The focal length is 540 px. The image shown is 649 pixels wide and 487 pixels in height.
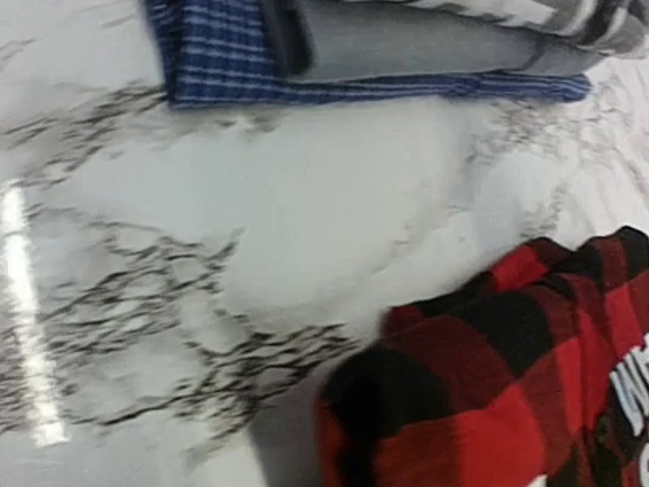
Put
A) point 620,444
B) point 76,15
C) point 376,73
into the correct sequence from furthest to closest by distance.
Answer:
point 620,444 > point 376,73 > point 76,15

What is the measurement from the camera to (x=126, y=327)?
0.144 meters

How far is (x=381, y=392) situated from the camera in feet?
0.421

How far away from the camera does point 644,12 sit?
0.771 feet

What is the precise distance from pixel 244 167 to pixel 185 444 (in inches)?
3.55

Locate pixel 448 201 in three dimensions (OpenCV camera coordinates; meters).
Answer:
(0.056, -0.019, 0.239)

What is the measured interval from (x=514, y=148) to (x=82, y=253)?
23.1cm

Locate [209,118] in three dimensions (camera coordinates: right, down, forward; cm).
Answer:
(-3.8, -4.1, 17.4)

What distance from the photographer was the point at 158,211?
0.157m

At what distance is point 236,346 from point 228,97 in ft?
0.258

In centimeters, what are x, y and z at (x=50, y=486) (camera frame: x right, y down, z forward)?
(-7.2, 6.4, 12.1)

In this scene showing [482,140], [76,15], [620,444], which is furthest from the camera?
[482,140]

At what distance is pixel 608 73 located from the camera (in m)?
0.418

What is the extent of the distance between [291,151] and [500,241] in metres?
0.122

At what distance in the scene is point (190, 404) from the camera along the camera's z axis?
0.493ft

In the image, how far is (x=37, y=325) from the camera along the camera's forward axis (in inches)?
5.08

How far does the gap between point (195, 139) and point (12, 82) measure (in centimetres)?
6.1

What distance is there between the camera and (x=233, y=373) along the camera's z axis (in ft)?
0.527

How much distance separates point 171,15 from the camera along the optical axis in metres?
0.159

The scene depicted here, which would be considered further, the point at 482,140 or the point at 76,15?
the point at 482,140

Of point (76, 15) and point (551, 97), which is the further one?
point (551, 97)

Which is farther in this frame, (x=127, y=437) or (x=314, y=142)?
(x=314, y=142)

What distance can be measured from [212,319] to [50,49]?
97 mm
